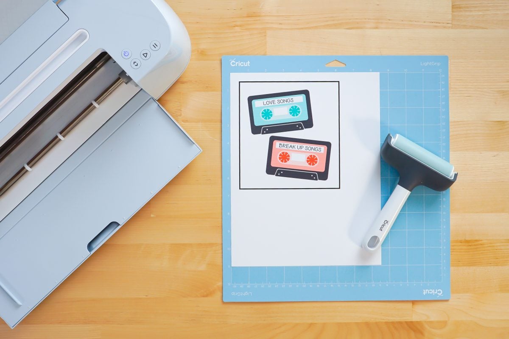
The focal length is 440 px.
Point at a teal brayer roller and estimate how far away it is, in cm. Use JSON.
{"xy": [409, 179], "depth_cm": 61.2}
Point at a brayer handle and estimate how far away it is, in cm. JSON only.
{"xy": [385, 219], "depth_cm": 61.5}
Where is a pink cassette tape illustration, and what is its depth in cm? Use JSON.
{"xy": [298, 158], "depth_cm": 63.4}
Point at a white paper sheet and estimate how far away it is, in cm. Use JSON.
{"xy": [302, 201], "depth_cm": 63.5}
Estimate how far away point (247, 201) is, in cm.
63.5
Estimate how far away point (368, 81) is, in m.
0.639
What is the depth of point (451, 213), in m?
0.644
